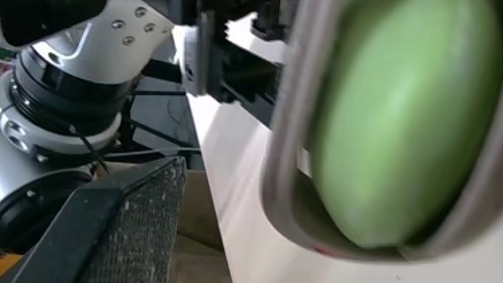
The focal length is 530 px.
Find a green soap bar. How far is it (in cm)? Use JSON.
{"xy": [417, 71], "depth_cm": 7.1}
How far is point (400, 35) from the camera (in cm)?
7.4
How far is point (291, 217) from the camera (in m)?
0.089
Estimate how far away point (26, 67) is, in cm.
26.2
